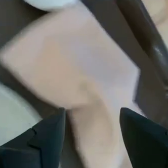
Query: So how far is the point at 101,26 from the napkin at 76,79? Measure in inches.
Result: 3.0 in
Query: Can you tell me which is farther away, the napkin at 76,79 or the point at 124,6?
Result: The point at 124,6
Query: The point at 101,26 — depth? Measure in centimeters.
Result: 21.1 cm
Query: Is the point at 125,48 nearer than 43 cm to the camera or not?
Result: Yes
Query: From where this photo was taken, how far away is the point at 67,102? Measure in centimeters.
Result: 19.1 cm
